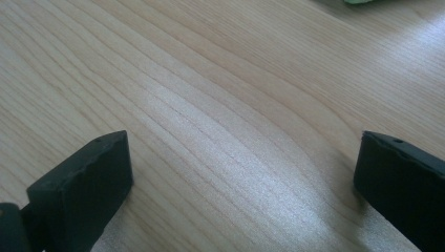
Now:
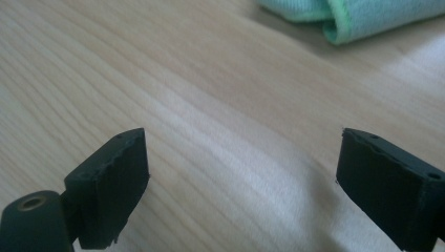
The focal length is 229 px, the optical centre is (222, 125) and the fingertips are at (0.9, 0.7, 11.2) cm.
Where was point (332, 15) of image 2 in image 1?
out of view
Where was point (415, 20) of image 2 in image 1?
out of view
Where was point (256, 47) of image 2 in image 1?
[271, 6]
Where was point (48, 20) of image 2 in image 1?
out of view
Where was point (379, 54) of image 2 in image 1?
[398, 17]
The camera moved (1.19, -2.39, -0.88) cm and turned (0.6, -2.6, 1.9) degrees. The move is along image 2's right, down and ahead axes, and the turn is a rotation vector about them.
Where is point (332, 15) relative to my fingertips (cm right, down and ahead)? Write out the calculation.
Match in image 1: out of view, so can't triangulate
Depth ≈ 13.7 cm
Right of the camera ≈ 6.7 cm
Down from the camera ≈ -6.7 cm
Offset = (right, down, depth) − fingertips = (6.7, -6.7, 13.7) − (0.9, 0.7, 11.2) = (5.8, -7.4, 2.5) cm
Would closing now pinch that exact spot? no
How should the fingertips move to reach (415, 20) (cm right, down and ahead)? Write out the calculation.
Match in image 1: out of view, so can't triangulate
Depth ≈ 14.4 cm
Right of the camera = (x − centre x) × depth / focal length = (415 − 222) × 14.4 / 229 = 12.1 cm
Down from the camera = (y − centre y) × depth / focal length = (20 − 125) × 14.4 / 229 = -6.6 cm
Offset = (right, down, depth) − fingertips = (12.1, -6.6, 14.4) − (0.9, 0.7, 11.2) = (11.2, -7.3, 3.2) cm
Would closing now pinch that exact spot? no
